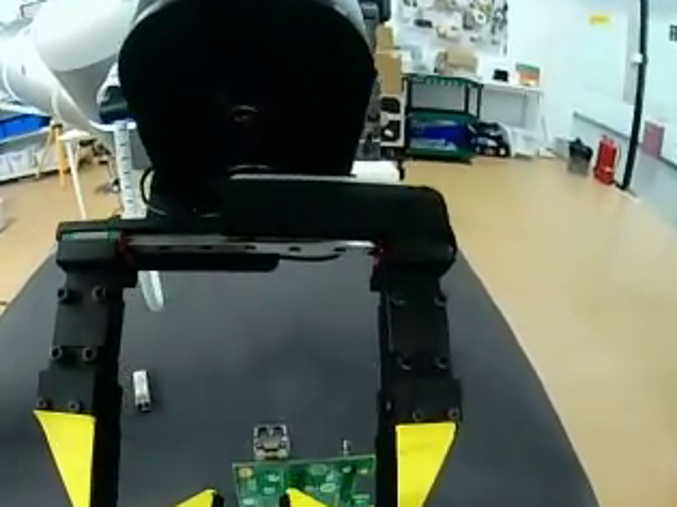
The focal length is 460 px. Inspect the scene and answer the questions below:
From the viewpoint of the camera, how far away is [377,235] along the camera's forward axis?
14.4cm

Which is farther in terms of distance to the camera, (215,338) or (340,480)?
(215,338)

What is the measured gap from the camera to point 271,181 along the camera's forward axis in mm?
142

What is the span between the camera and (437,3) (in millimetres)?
3553

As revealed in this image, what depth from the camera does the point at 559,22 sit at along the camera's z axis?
3.619 m

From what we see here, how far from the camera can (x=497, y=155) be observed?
3900 mm

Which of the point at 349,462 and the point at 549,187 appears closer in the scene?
the point at 349,462

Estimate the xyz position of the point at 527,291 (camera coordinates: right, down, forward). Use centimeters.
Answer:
(87.4, 14.2, 196.6)

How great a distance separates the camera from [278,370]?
443 millimetres

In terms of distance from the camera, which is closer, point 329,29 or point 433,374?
point 329,29

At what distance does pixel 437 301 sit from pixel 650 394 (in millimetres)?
1768

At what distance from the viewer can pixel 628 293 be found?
1.993 m

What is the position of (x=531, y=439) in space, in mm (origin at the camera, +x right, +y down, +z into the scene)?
(182, 159, 363)

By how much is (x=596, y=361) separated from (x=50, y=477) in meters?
1.789

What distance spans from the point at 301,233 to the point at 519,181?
139.71 inches

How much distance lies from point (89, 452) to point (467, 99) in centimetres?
420.3

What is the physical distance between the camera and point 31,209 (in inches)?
118.45

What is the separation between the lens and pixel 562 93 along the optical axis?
3931mm

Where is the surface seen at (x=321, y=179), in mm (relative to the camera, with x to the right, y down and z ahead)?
(-5, -24, 145)

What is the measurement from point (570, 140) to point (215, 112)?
4670mm

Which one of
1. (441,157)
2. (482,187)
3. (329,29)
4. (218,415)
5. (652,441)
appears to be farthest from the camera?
(441,157)

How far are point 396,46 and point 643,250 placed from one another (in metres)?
2.545

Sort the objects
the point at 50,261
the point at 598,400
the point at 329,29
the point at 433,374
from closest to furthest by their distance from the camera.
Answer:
the point at 329,29 < the point at 433,374 < the point at 50,261 < the point at 598,400
